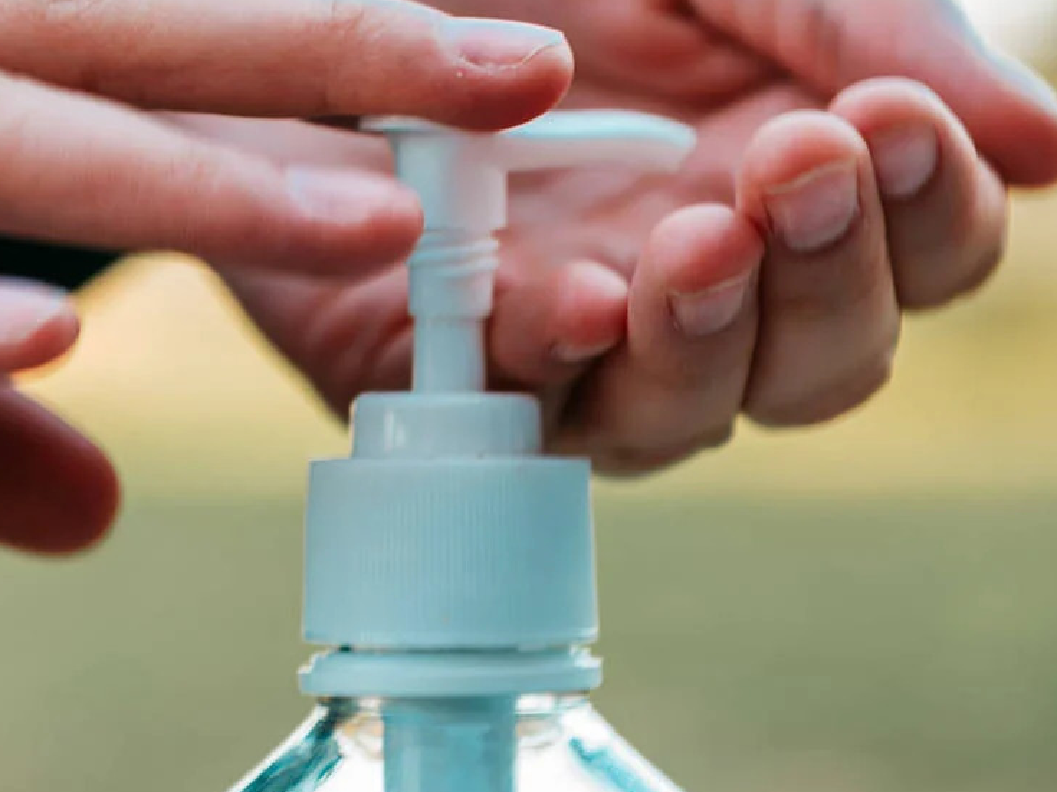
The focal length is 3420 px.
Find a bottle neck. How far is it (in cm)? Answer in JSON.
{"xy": [516, 703], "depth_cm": 36.3}
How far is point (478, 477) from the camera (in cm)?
35.3
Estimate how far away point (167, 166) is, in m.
0.31
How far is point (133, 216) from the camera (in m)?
0.31
